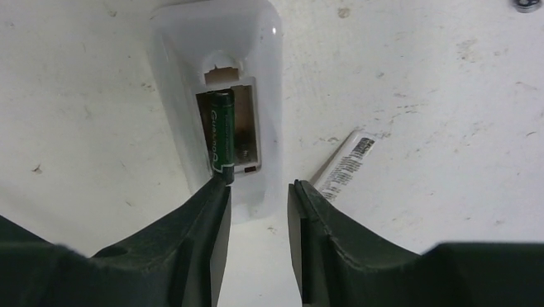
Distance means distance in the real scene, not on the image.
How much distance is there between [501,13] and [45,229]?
26.2cm

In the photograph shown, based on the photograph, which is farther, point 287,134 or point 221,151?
point 287,134

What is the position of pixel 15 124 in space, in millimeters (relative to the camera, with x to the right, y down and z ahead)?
(-107, -12, 146)

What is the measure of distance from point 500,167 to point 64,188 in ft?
0.987

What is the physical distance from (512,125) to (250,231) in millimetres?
191

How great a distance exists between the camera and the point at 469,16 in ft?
0.536

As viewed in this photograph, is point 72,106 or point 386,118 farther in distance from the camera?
point 386,118

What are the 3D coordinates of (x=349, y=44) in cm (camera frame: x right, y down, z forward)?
(3.4, -4.9, 15.8)

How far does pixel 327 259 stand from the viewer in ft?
0.235

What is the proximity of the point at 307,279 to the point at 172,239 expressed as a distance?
0.129ft

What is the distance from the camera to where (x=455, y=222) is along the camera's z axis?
337 mm

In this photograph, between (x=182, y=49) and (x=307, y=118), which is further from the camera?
(x=307, y=118)

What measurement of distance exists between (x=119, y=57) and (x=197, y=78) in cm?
3.5

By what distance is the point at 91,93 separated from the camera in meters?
0.144

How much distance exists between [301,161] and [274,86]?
73mm

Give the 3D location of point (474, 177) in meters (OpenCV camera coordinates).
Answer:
(0.157, 0.019, 0.282)

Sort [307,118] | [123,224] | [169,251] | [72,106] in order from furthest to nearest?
[123,224] → [307,118] → [72,106] → [169,251]

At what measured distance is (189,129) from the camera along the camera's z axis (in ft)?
0.473

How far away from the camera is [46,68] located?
0.431ft

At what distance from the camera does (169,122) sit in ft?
0.495

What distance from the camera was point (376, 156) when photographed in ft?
0.747

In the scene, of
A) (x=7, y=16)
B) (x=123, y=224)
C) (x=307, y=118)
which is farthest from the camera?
(x=123, y=224)

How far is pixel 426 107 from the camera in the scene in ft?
0.669
